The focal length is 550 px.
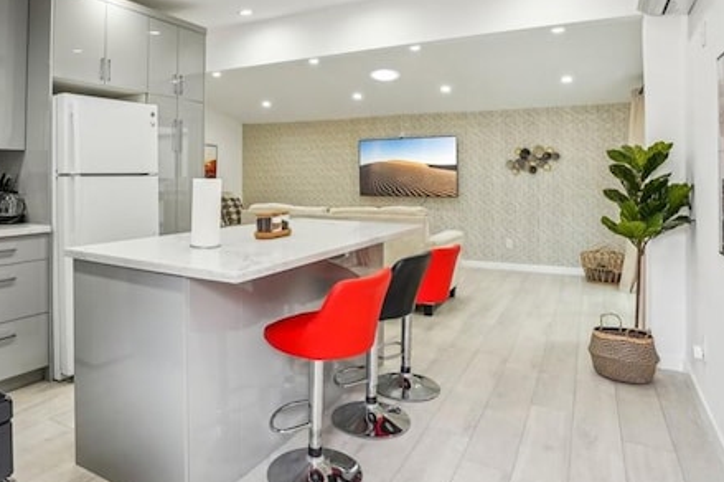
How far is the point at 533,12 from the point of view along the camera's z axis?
379 cm

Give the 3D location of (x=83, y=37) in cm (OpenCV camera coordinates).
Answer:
(-181, -132, 332)

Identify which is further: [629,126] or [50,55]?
[629,126]

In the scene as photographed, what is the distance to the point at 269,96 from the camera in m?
7.36

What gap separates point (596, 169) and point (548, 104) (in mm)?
959

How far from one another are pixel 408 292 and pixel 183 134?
2469 millimetres

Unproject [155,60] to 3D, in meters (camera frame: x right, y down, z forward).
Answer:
(-1.53, -1.34, 3.86)

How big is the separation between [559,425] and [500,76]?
418cm

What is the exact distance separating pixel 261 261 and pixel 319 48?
301 cm

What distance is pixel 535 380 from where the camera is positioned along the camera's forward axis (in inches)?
140

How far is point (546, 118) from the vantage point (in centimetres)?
714

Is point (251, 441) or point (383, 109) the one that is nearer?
point (251, 441)

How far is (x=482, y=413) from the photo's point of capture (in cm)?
305

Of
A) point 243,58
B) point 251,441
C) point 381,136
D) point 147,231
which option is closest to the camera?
point 251,441

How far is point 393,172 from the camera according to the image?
26.1 ft

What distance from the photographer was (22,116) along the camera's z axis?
3.30 metres

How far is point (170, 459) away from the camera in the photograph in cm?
204

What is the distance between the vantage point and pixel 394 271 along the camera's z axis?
2.47m

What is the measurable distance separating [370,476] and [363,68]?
4.50 m

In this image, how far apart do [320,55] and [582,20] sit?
1.94m

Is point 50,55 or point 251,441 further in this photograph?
point 50,55

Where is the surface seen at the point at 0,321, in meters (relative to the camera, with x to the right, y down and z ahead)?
(-2.10, 0.47, 3.04)

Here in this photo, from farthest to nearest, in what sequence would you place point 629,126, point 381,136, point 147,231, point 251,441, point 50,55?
point 381,136
point 629,126
point 147,231
point 50,55
point 251,441
